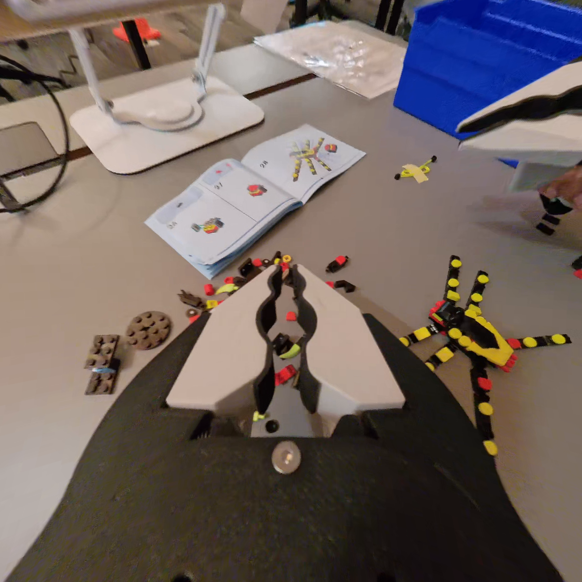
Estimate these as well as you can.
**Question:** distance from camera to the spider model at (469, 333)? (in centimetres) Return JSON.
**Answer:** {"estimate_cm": 18.5}

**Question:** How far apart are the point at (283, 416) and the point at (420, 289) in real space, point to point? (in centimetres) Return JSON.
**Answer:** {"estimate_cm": 16.3}

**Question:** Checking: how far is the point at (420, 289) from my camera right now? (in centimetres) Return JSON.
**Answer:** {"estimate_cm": 22.7}

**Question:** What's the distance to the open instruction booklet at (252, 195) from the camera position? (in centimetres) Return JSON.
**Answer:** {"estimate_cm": 25.4}

